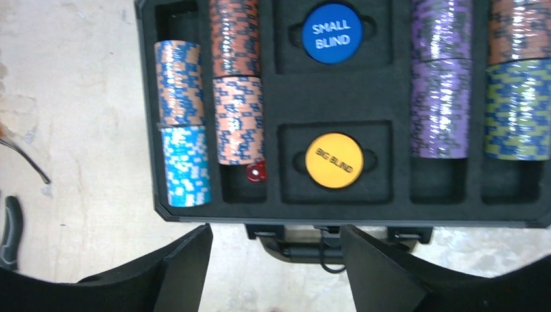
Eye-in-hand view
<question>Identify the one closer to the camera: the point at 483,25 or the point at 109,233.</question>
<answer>the point at 483,25</answer>
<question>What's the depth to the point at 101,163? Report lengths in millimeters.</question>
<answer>around 328 millimeters</answer>
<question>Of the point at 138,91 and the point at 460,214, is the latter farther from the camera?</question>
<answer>nope</answer>
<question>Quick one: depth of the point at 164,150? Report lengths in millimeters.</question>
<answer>around 240 millimeters</answer>
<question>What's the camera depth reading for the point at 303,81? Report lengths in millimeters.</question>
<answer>around 224 millimeters</answer>
